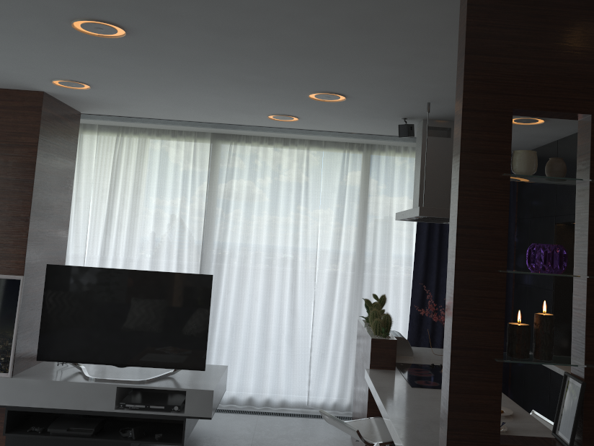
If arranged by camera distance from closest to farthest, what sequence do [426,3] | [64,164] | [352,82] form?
[426,3]
[352,82]
[64,164]

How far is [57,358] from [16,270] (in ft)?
2.31

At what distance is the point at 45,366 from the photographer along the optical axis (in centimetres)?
504

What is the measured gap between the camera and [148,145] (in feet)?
20.5

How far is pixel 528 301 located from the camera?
561 cm

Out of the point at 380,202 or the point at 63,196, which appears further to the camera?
the point at 380,202

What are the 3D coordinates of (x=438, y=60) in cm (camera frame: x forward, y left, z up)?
(318, -72, 83)

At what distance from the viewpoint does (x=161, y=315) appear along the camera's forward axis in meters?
4.82

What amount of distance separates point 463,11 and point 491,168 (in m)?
0.57

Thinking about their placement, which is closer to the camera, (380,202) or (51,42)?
(51,42)

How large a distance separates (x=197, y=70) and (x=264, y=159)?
244 cm

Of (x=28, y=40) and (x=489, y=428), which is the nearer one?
(x=489, y=428)

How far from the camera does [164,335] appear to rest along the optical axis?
4.81 m

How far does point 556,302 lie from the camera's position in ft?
16.7

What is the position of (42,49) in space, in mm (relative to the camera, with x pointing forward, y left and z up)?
(3545, 1412, 965)

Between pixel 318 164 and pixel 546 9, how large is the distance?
4.07 m

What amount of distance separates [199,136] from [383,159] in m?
1.82

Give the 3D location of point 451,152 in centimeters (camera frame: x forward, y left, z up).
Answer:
(468, -115, 52)

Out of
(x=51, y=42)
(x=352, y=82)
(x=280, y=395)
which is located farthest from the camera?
(x=280, y=395)

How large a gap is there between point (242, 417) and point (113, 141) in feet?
9.39

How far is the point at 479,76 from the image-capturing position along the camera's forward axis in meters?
2.15

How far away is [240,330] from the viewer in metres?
6.14

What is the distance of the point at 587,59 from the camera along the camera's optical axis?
2.15 metres
